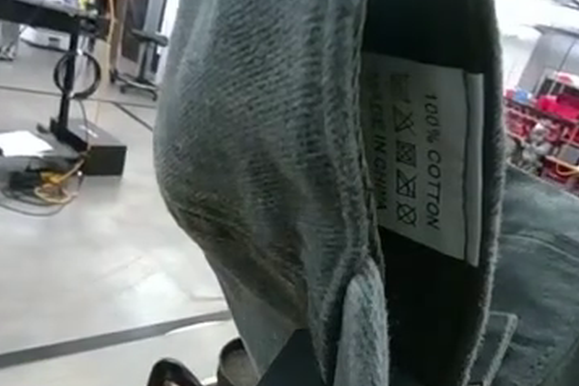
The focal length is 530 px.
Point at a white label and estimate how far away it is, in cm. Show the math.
Pixel: (420, 98)
Opposite edges: (419, 243), (422, 64)
Apparent span = sqrt((422 - 419)**2 + (243 - 64)**2) = 179 px
True span ~ 3.6 cm
Depth = focal length * true span / apparent span = 530 * 3.6 / 179 = 10.7 cm
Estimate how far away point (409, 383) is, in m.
0.08
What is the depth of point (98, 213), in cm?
308.1
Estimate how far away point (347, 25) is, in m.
0.08
